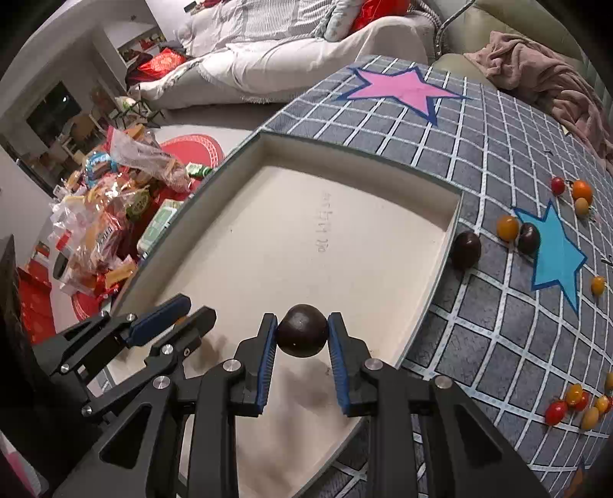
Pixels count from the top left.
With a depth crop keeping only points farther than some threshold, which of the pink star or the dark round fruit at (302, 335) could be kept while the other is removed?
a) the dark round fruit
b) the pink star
b
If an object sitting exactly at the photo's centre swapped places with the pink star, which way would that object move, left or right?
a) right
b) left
a
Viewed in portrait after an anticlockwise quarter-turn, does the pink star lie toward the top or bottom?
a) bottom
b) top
b
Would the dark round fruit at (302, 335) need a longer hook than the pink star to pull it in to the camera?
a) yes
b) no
b
